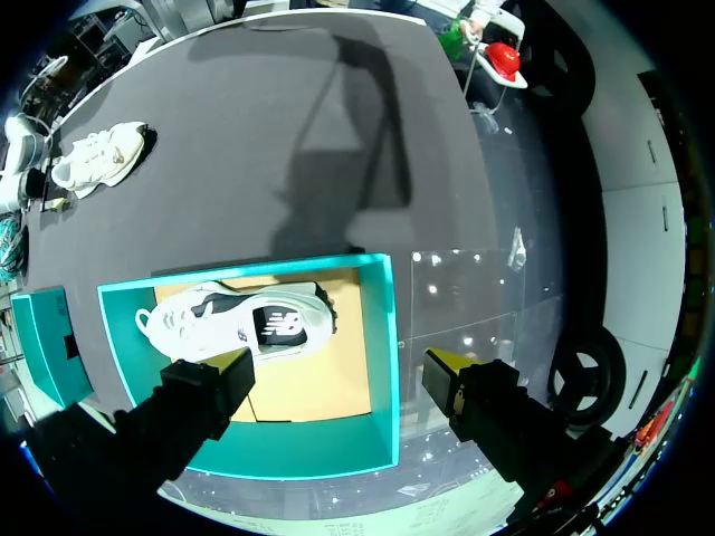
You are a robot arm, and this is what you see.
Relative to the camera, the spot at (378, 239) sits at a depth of 14 in.
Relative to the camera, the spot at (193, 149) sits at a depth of 12 in.
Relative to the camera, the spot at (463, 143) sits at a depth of 15 in.
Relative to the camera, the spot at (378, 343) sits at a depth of 11 in.
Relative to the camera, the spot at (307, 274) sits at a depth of 14 in.
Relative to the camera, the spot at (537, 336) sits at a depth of 51 in.
